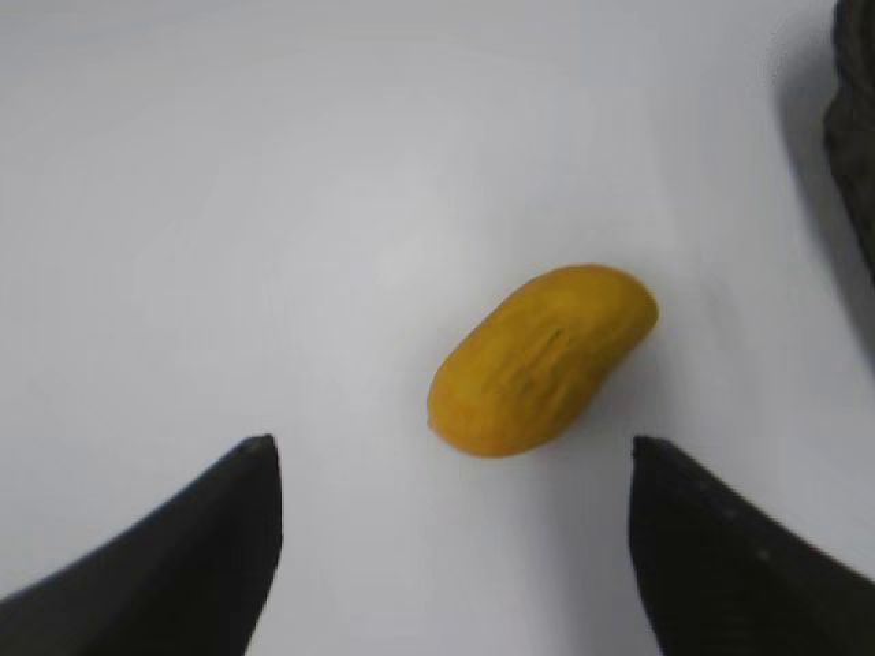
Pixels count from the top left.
left or right for the orange-yellow oval fruit
Format: JSON

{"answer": "right"}

how far in front of the tool tip is the orange-yellow oval fruit, along the approach
[m] A rough figure will do. Format: JSON

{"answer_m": 0.16}

